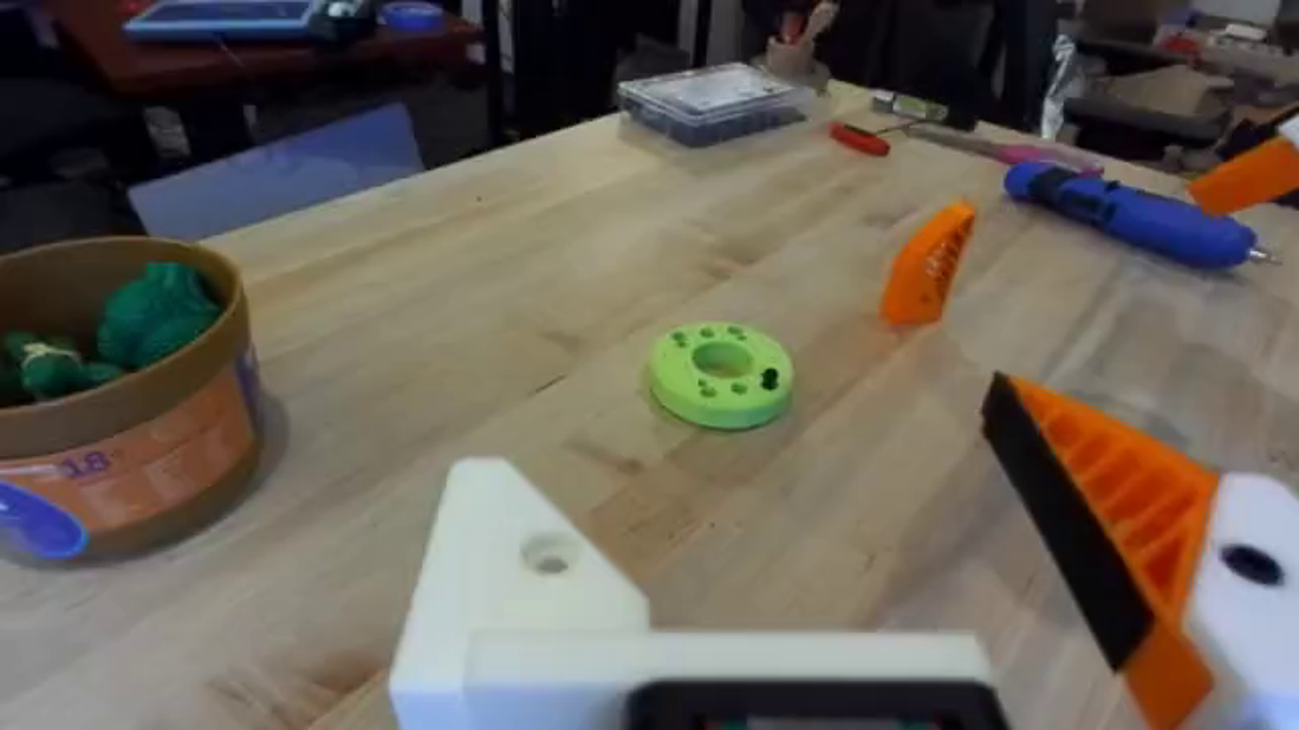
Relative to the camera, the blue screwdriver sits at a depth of 0.655 metres.
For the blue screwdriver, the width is 0.048 metres.
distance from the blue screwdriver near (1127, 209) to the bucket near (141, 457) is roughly 0.749 metres
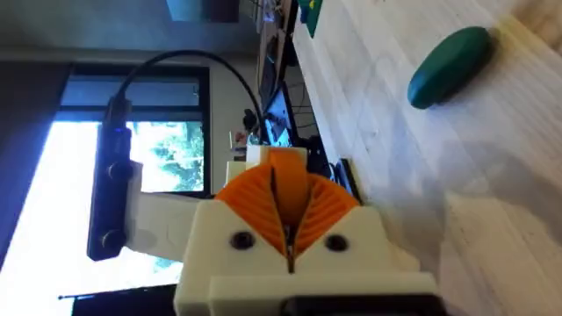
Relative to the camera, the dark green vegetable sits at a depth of 0.247 metres.
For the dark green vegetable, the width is 0.040 metres.
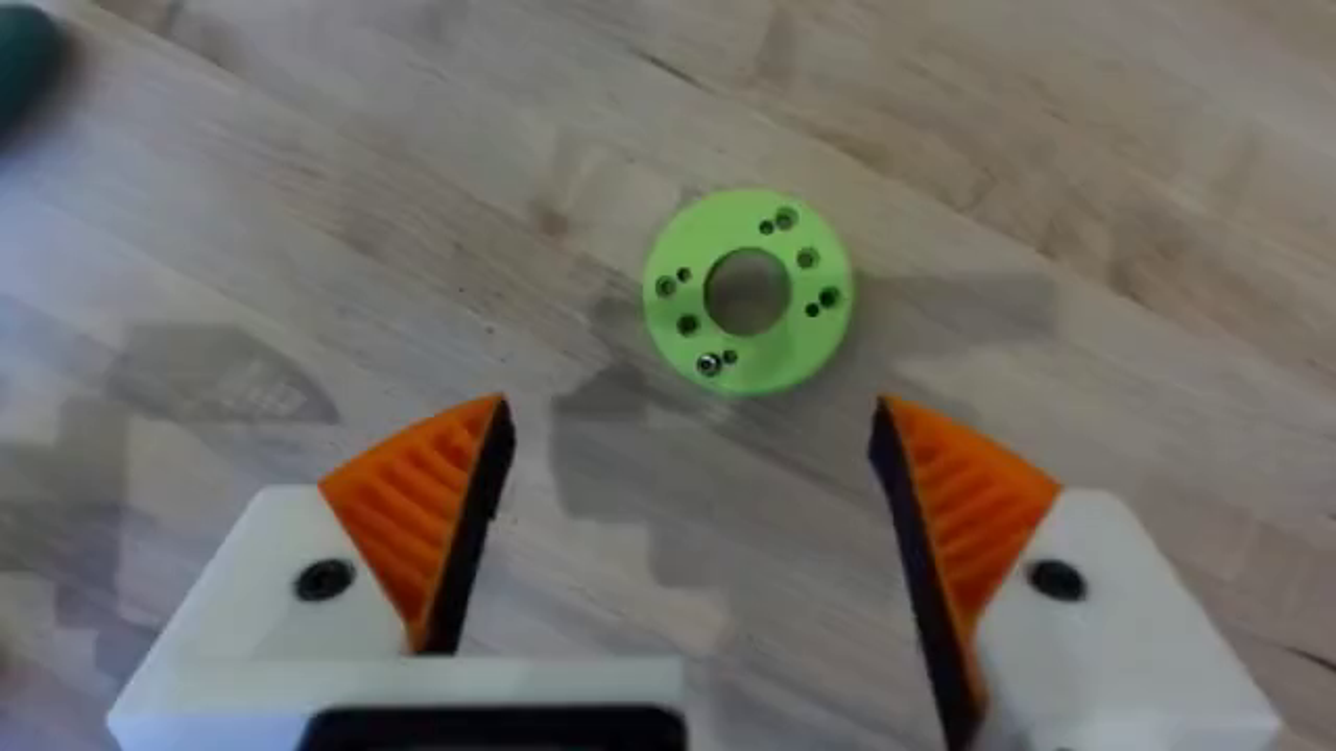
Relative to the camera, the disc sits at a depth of 0.341 metres.
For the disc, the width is 0.090 metres.
